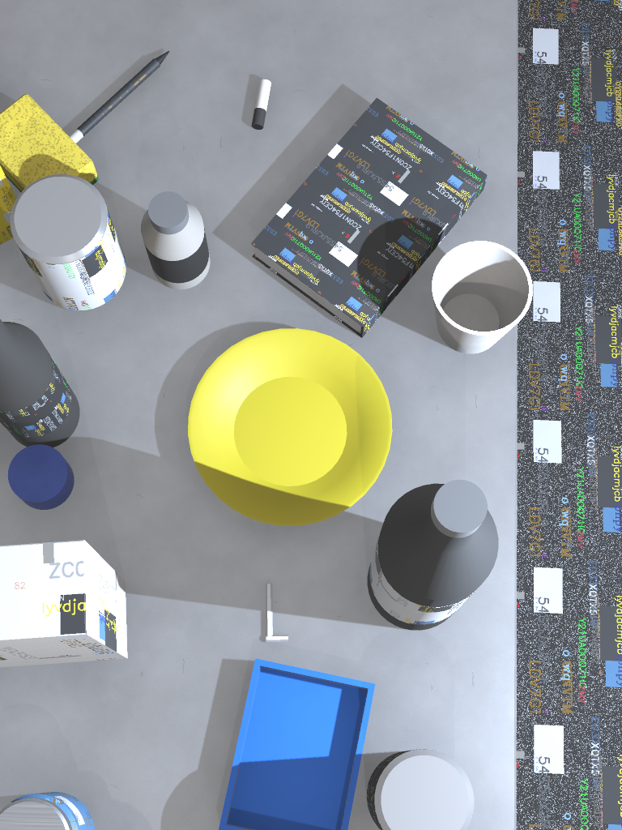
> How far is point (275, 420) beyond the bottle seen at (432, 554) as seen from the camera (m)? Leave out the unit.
0.258
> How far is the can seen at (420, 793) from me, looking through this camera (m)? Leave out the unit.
0.832
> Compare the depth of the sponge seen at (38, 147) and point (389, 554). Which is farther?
sponge seen at (38, 147)
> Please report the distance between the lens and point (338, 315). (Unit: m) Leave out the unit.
1.044
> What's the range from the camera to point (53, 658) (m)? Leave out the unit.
0.931
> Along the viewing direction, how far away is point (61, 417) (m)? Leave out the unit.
0.975
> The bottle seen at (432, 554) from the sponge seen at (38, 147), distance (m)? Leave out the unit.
0.518
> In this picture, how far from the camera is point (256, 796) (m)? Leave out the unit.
0.945
